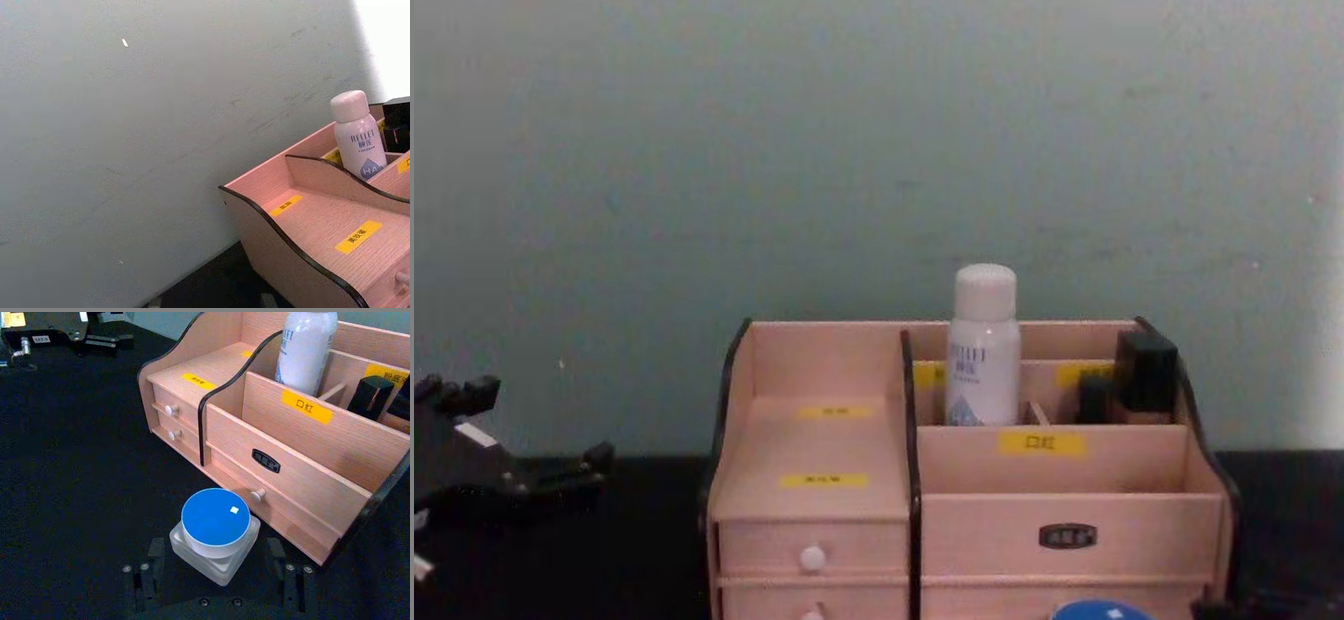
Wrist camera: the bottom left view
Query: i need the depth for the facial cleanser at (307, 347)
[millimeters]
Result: 217 mm.
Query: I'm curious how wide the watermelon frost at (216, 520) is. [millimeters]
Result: 67 mm.
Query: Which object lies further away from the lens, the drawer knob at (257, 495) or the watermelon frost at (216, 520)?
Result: The drawer knob.
